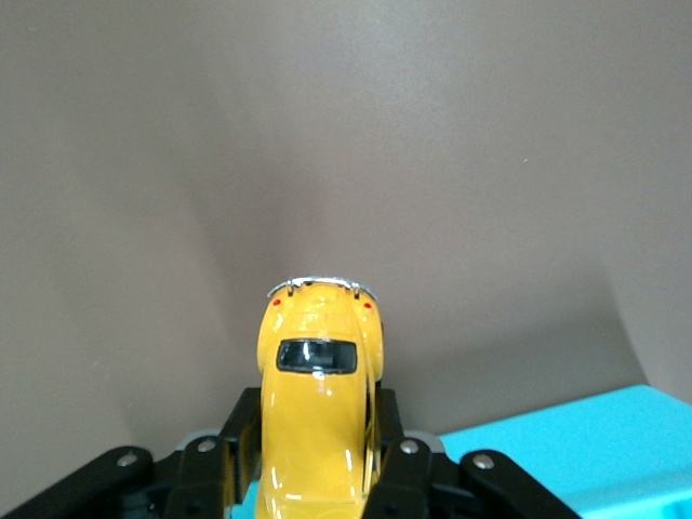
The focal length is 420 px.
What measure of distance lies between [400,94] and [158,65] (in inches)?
5.84

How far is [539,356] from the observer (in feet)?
0.879

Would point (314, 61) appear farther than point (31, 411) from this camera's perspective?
No

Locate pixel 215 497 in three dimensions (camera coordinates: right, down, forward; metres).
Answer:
(-0.029, 0.051, 0.090)

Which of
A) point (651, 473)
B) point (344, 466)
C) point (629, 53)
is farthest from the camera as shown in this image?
point (629, 53)

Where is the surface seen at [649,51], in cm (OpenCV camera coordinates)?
(17.6, -12.3, 24.2)

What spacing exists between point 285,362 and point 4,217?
252 millimetres

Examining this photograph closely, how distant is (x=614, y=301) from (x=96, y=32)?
360 mm

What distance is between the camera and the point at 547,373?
0.883 ft

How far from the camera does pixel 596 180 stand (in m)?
0.253

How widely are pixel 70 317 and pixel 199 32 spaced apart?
200mm

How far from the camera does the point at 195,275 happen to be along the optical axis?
0.269 m

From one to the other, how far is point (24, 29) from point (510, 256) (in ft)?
1.078

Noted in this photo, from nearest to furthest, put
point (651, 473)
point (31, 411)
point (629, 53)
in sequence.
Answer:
point (651, 473) < point (629, 53) < point (31, 411)

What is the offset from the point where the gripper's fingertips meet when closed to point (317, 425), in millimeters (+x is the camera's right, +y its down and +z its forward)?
(1, -10, -38)

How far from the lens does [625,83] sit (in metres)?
0.245

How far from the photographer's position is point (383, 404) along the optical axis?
0.142m

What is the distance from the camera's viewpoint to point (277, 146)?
25.7cm

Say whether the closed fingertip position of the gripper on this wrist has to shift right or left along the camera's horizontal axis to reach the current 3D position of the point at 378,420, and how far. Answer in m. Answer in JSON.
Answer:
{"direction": "right", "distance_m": 0.021}

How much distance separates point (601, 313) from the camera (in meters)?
0.263

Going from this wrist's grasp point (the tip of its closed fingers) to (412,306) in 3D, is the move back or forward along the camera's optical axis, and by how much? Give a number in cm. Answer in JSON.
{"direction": "forward", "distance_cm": 10.3}

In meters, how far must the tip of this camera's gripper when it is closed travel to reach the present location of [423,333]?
0.121

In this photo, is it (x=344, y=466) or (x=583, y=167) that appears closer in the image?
(x=344, y=466)

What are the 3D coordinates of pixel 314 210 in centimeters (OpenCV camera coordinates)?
(-2.1, -3.2, 26.1)

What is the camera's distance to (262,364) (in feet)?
0.457

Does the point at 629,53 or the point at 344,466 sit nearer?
the point at 344,466

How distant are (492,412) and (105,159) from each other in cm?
29.7
